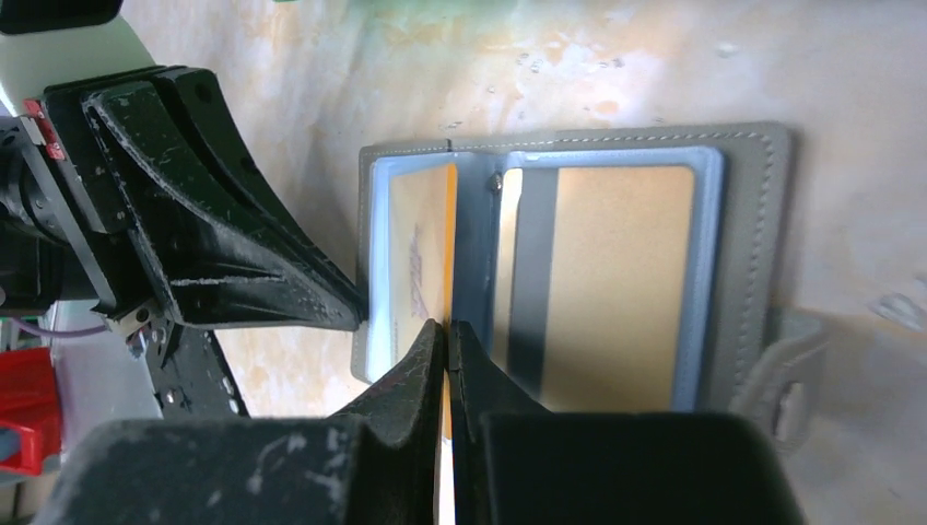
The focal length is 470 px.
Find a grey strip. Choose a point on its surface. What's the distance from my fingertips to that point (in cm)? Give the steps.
Where the fingertips would meet: pixel (451, 331), depth ≈ 14.9 cm
Grey strip: pixel (539, 181), depth ≈ 14.8 cm
Forward = object depth - fingertip depth = 14.8 - 14.9 = -0.1 cm
Right of the fingertips ≈ 2.8 cm
Down from the fingertips ≈ -4.7 cm
Straight-line distance = sqrt(forward^2 + right^2 + down^2) = sqrt((-0.1)^2 + 2.8^2 + (-4.7)^2) = 5.5 cm
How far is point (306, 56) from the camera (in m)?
0.249
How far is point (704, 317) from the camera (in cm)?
11.7
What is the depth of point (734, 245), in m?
0.115
